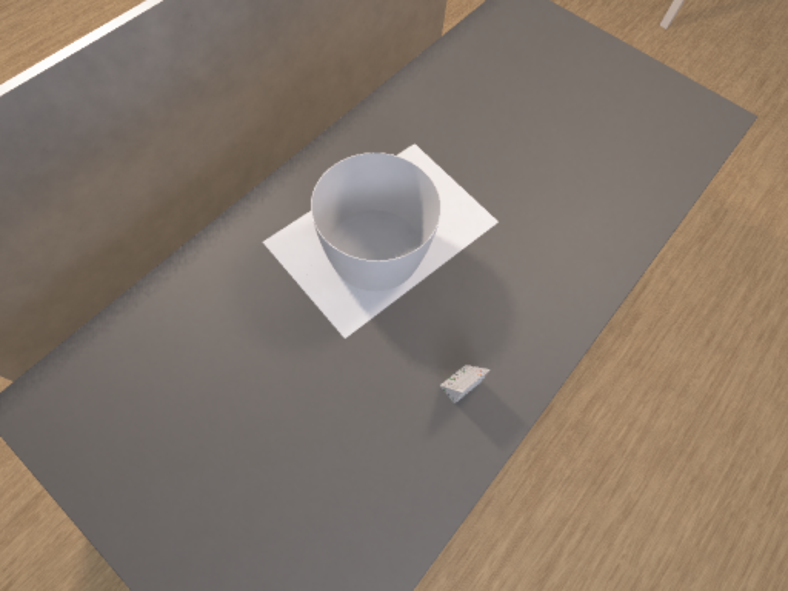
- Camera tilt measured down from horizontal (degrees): 65°
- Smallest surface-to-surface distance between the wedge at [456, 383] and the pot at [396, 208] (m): 0.199 m
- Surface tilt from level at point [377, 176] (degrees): 84°
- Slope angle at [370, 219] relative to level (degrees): 1°
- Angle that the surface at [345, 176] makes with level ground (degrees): 85°
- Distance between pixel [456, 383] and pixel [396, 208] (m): 0.391 m
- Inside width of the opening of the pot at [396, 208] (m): 0.227 m
